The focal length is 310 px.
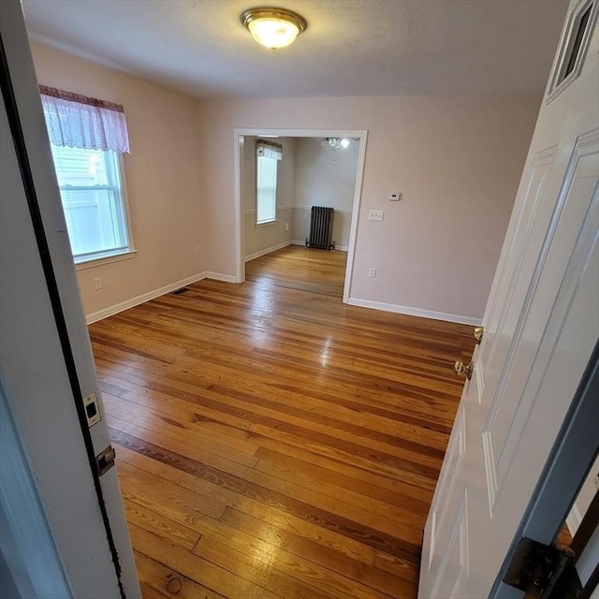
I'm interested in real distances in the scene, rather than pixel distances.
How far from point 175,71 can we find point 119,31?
83cm

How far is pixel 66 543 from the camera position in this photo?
2.02ft

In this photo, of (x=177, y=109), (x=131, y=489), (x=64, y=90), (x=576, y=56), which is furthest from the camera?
(x=177, y=109)

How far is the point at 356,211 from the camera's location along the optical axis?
3740 mm

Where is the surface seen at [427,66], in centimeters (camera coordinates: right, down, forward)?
(98, -178, 241)

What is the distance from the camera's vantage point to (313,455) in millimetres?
1790

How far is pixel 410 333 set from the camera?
340cm

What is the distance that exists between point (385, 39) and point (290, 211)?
5478 mm

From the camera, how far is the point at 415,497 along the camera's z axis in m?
1.58

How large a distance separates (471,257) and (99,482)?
3.76 metres

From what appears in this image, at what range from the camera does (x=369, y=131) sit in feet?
11.2

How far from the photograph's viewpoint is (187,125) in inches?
154

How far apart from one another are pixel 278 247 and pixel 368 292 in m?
3.54

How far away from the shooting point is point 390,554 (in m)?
1.33

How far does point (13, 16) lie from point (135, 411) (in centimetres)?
211

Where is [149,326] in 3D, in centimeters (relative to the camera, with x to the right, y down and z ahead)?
(-154, 27, 321)

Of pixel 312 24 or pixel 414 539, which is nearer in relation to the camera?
pixel 414 539

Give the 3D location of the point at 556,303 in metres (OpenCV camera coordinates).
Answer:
(0.37, 0.01, 0.45)

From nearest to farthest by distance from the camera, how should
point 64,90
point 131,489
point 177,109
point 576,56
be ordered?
point 576,56, point 131,489, point 64,90, point 177,109

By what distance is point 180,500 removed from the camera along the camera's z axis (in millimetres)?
1495

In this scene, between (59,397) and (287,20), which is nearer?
(59,397)

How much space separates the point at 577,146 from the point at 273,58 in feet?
8.59

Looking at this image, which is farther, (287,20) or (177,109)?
(177,109)
